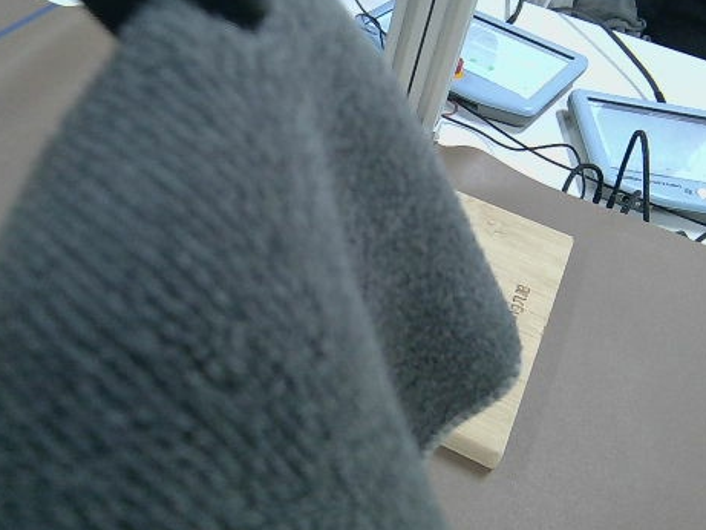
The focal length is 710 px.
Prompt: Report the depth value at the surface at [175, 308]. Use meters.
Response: 0.067 m

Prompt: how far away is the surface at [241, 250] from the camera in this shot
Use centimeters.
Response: 7.2 cm

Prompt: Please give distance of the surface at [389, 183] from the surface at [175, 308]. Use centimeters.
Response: 5.6 cm

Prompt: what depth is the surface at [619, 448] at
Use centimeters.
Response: 46.0 cm

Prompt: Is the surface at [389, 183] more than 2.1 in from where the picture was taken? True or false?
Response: true

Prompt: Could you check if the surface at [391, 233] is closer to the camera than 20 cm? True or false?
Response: true

